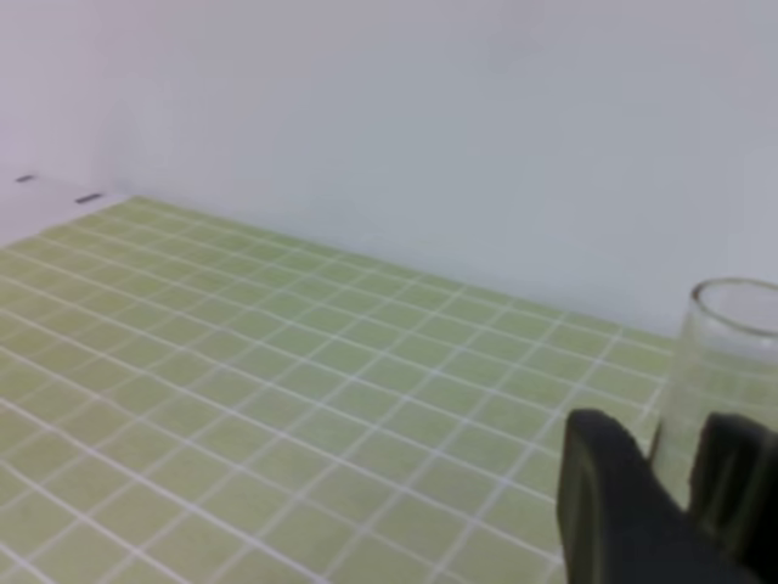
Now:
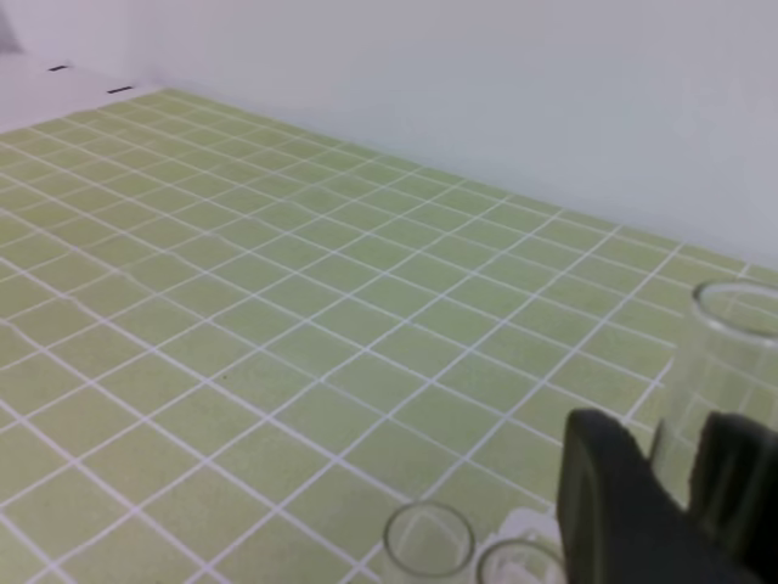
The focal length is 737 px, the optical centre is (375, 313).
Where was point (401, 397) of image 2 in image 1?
[375, 507]
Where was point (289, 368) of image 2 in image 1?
[269, 485]
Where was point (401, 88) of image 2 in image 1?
[356, 193]
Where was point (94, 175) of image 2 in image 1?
[70, 296]
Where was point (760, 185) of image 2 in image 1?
[686, 272]
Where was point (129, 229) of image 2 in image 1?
[108, 351]
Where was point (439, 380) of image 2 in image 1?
[408, 486]
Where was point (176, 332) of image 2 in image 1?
[160, 457]
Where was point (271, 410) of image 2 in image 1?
[254, 532]
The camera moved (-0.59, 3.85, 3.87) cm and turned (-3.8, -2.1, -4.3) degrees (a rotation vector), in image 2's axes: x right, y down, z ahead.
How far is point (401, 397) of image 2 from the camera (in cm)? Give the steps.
Same point in image 1: (375, 507)
Lens distortion: small
With the camera's turn undone = (375, 507) rotated by (3.8, 2.1, 4.3) degrees = (389, 456)
Disparity in y = 456 - 397 = 59 px
Pixels from centre = 456 - 313 = 143 px
Depth = (focal length × move down - pixels from centre × move ahead) / disparity = (737 × 3.85 - 143 × 3.87) / 59 = (2837.45 - 553.41) / 59 = 2284.04 / 59 = 38.7 cm
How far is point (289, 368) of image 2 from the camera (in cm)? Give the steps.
Same point in image 1: (269, 485)
Lens distortion: small
With the camera's turn undone = (269, 485) rotated by (3.8, 2.1, 4.3) degrees = (287, 426)
Disparity in y = 426 - 368 = 58 px
Pixels from centre = 426 - 313 = 113 px
Depth = (focal length × move down - pixels from centre × move ahead) / disparity = (737 × 3.85 - 113 × 3.87) / 58 = (2837.45 - 437.31) / 58 = 2400.14 / 58 = 41.4 cm
